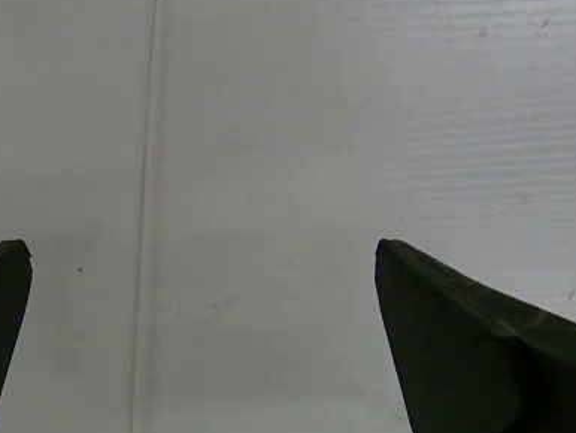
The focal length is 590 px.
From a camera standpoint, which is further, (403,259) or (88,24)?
(88,24)

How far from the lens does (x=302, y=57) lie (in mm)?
241

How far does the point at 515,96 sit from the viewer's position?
237 millimetres

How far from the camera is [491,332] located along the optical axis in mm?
91

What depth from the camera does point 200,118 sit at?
0.25m

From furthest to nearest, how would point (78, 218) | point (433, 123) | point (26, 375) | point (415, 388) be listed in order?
1. point (26, 375)
2. point (78, 218)
3. point (433, 123)
4. point (415, 388)

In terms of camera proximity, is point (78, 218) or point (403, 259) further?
point (78, 218)

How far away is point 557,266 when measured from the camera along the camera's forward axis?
0.25 metres

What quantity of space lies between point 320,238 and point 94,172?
0.11 metres

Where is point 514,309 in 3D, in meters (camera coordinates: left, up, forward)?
(-0.037, -0.015, 0.101)

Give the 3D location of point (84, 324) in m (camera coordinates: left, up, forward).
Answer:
(0.099, -0.052, 0.276)

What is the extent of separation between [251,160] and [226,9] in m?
0.06

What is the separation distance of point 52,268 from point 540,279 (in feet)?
0.71

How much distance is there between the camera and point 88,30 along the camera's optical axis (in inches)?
9.70

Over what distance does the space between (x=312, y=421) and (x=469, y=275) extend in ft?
0.32

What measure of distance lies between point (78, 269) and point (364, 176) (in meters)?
0.14

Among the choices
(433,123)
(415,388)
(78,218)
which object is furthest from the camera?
(78,218)

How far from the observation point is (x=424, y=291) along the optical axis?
119 mm

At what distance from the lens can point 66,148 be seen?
25.9 centimetres

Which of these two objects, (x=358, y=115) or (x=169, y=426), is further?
(x=169, y=426)

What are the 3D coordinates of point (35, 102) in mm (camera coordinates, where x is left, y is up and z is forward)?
(116, 53, 255)

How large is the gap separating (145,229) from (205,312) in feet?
0.15

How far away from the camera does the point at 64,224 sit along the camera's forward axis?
266 mm
